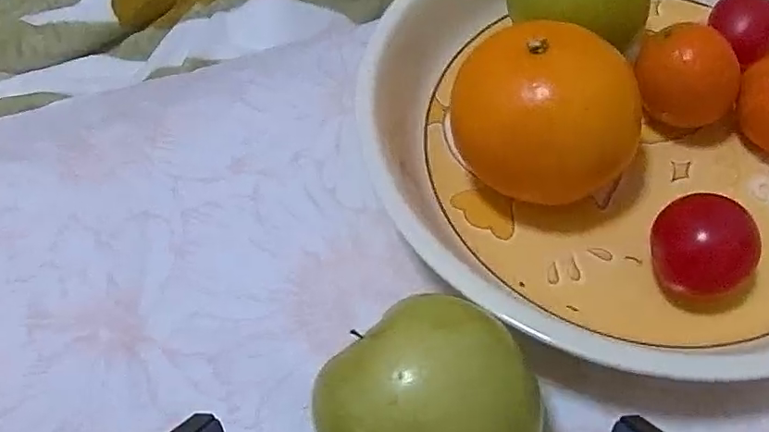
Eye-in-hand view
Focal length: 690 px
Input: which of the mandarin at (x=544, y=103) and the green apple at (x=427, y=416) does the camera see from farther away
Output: That would be the mandarin.
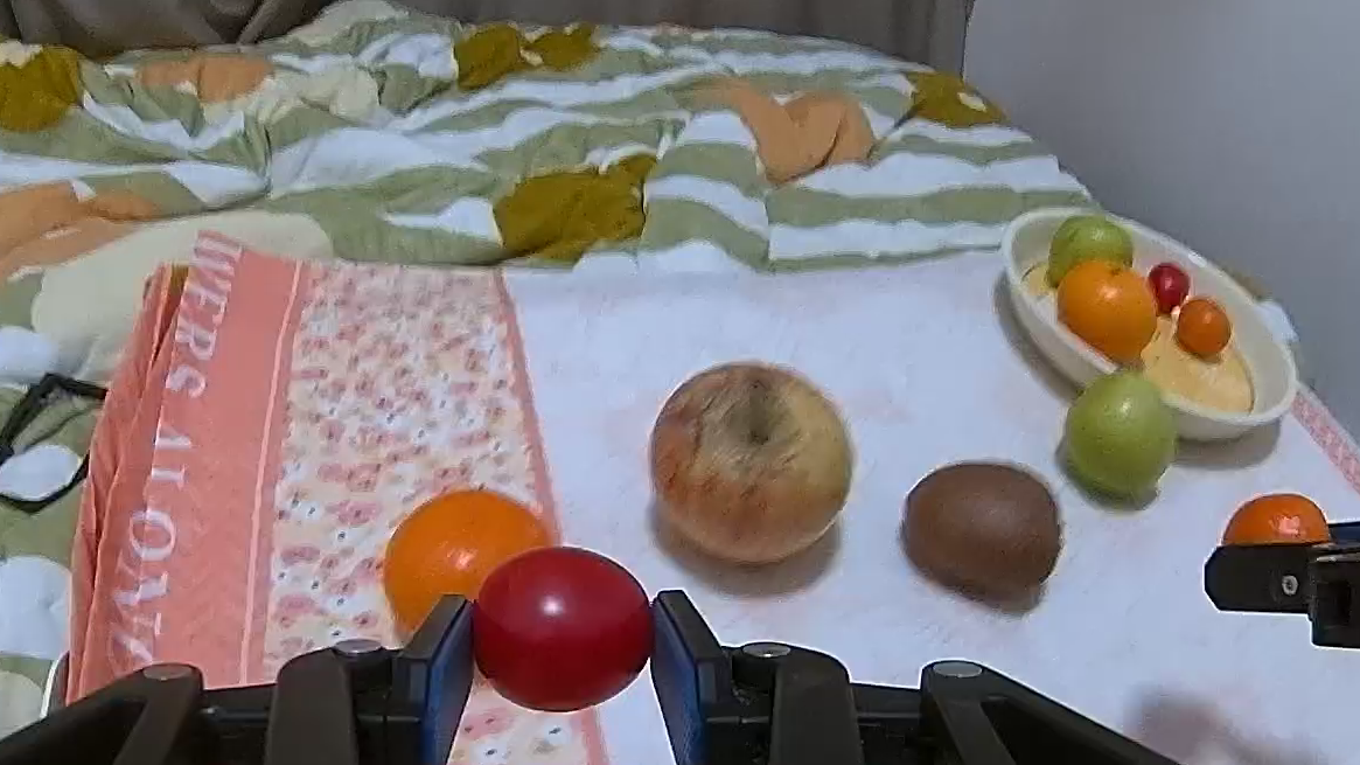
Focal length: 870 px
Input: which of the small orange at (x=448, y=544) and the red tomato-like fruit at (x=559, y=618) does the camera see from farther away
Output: That would be the small orange.
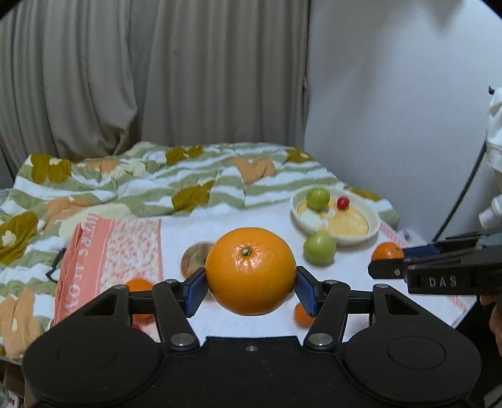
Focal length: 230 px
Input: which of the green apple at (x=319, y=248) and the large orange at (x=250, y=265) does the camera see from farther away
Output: That would be the green apple.
